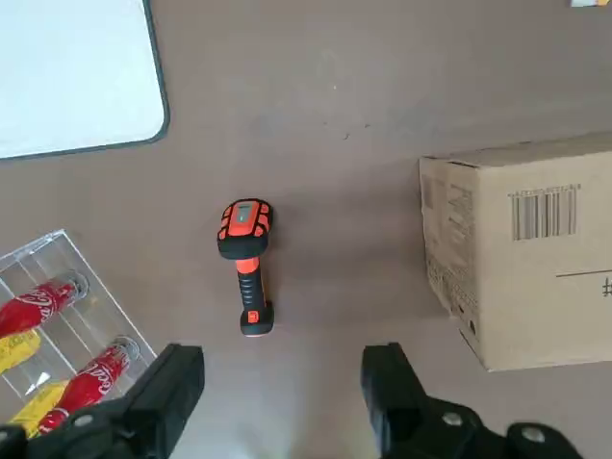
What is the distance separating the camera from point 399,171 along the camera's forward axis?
549mm

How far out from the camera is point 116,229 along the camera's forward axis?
1.972 feet

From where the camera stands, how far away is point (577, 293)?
1.100 feet

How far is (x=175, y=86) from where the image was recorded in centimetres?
54.3

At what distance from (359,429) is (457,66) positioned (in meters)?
0.614

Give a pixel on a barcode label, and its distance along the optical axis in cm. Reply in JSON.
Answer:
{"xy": [543, 213], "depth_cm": 32.1}

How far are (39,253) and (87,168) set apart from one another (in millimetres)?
171

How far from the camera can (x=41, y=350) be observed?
2.098 feet

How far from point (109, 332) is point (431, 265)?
55.0 cm

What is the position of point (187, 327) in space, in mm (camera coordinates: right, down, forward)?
(-203, 168, 635)

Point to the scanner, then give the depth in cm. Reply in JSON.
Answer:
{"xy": [245, 259], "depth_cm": 49.5}

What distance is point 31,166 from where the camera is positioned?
585 mm

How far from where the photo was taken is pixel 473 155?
45.3cm

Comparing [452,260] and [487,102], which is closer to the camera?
[452,260]

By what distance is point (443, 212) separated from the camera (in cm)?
44.0

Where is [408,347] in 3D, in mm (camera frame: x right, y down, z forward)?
(171, 197, 615)

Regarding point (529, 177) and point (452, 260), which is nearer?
point (529, 177)

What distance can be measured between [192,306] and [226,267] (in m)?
0.093
